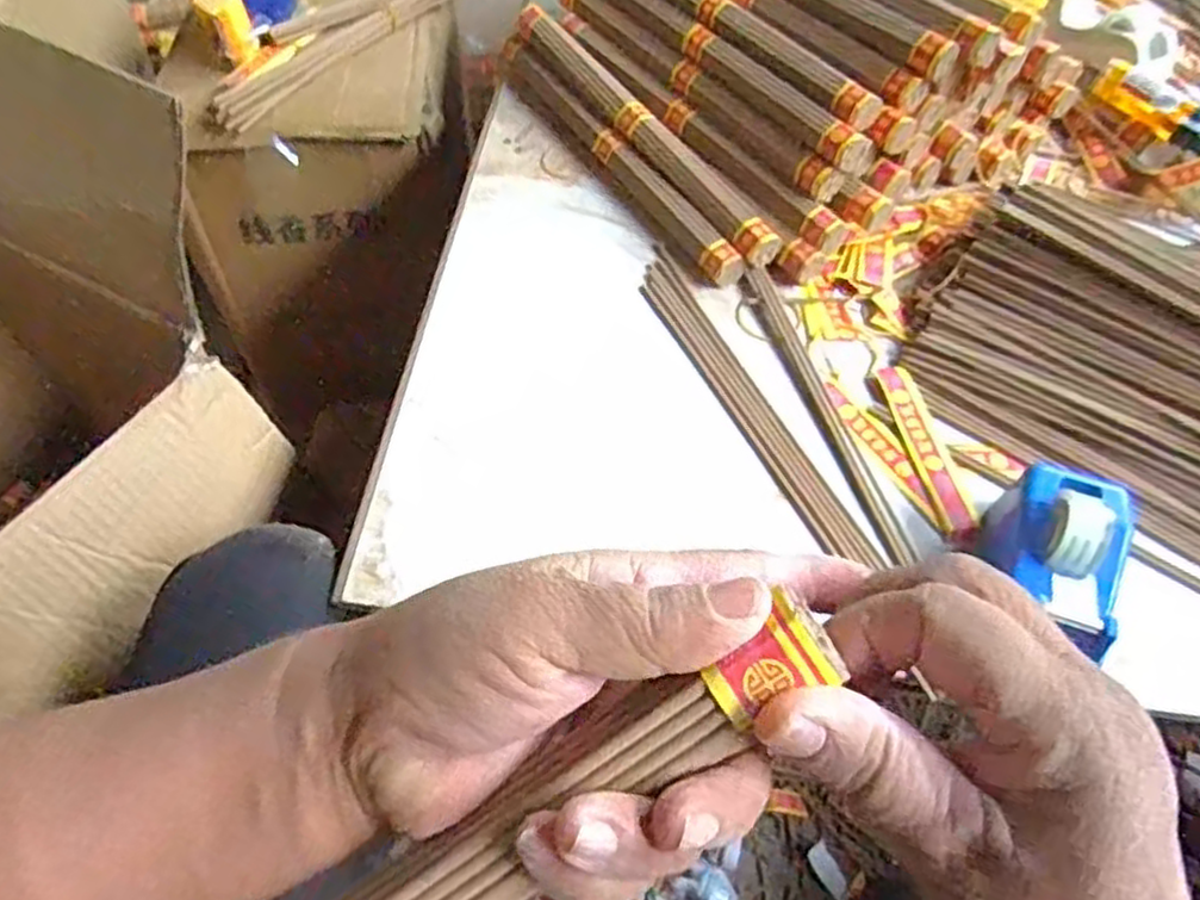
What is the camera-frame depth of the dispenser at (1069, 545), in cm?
43.5
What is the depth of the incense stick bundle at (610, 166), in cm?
64.8
